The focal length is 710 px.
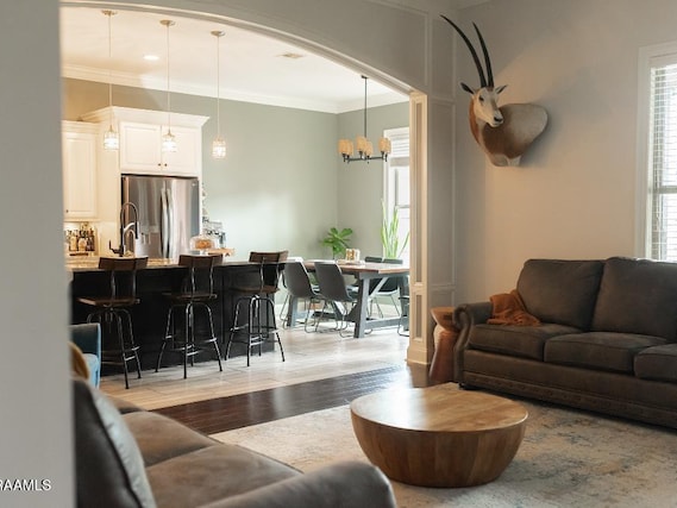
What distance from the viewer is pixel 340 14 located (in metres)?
5.67

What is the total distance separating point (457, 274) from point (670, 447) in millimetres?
2908

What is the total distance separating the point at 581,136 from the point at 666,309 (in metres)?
1.61

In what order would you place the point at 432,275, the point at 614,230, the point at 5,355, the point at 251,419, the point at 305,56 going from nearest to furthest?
the point at 5,355 < the point at 251,419 < the point at 614,230 < the point at 432,275 < the point at 305,56

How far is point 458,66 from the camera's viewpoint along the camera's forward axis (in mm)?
6509

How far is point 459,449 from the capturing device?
315 cm

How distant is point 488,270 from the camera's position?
636cm

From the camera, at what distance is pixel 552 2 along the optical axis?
5.82 meters

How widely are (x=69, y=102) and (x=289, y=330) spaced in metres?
3.72

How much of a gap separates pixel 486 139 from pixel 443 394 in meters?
2.82

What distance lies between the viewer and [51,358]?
95 centimetres

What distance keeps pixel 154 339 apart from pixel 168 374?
361 millimetres

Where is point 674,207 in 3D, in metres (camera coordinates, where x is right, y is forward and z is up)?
(2.45, 5.21, 0.34)

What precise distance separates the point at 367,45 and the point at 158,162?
11.6ft

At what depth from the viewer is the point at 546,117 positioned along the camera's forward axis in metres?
5.82

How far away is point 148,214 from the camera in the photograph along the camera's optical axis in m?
8.26

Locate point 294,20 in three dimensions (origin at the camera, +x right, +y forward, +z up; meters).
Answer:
(-0.33, 5.36, 1.77)

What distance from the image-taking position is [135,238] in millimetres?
8054

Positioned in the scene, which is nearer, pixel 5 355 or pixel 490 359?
pixel 5 355

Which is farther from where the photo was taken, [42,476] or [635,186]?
[635,186]

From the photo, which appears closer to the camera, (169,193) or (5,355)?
(5,355)

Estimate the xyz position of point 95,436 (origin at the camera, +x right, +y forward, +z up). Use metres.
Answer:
(-0.47, 1.37, -0.36)

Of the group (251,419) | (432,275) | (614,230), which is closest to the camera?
(251,419)
